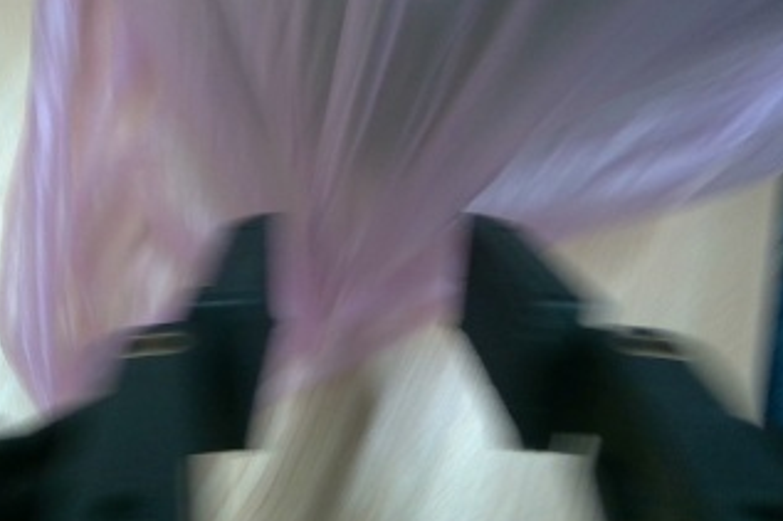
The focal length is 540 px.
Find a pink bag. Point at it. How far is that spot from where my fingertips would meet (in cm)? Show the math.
Where the fingertips would meet: at (374, 262), depth ≈ 11.2 cm
Pink bag: at (347, 203), depth ≈ 13.5 cm
Ahead = object depth − fingertip depth = 13.5 − 11.2 = 2.3 cm
Right of the fingertips ≈ -0.5 cm
Down from the fingertips ≈ -1.4 cm
Distance = √(ahead² + right² + down²) = √(2.3² + (-0.5)² + (-1.4)²) = 2.7 cm
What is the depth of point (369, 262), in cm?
13.1
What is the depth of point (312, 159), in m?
0.141
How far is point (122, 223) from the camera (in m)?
0.142
